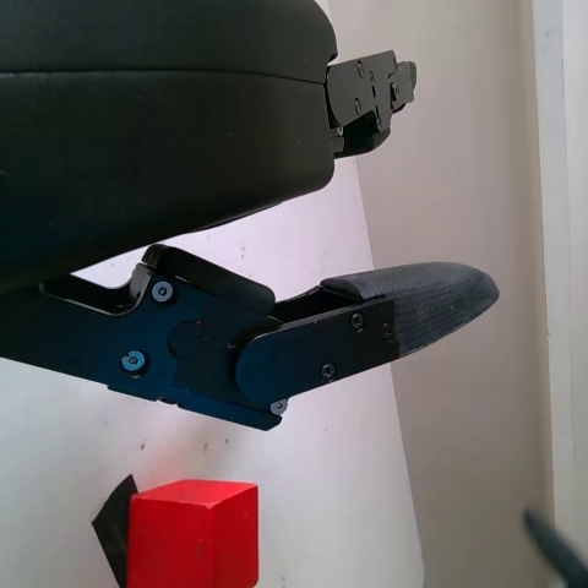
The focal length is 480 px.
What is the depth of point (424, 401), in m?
0.445
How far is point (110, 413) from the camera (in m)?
0.170
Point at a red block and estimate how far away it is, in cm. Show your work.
Position in the image: (194, 527)
Opposite edges: (129, 534), (257, 534)
Apparent span = 257 - 129 = 128 px
Actual span ≈ 4.6 cm
Depth = focal length × actual span / apparent span = 480 × 4.6 / 128 = 17.2 cm
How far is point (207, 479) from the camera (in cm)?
20.9
